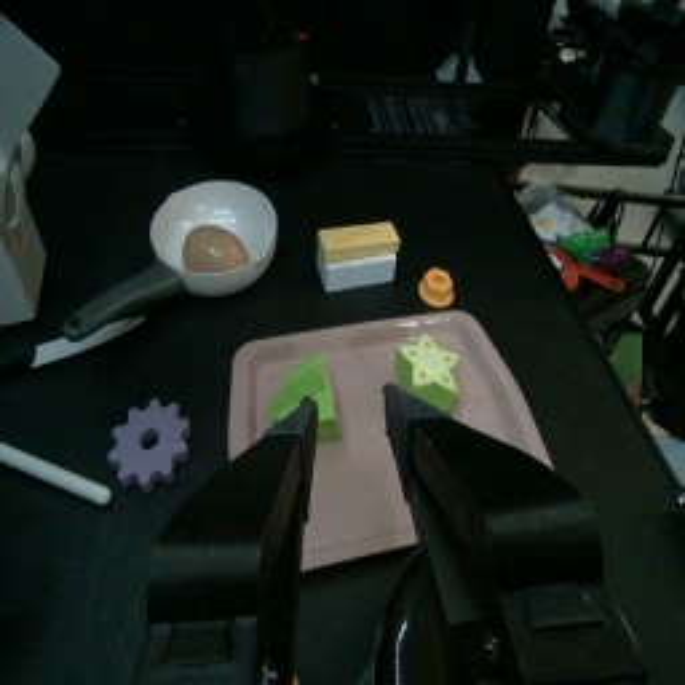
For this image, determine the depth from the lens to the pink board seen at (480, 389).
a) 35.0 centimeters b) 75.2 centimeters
a
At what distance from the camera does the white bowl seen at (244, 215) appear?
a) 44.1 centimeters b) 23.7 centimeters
a
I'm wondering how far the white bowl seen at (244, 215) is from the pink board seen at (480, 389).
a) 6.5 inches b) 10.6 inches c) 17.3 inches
b
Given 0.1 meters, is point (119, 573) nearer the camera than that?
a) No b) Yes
a
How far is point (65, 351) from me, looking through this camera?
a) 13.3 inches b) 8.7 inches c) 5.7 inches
a
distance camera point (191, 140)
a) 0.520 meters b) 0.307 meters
a
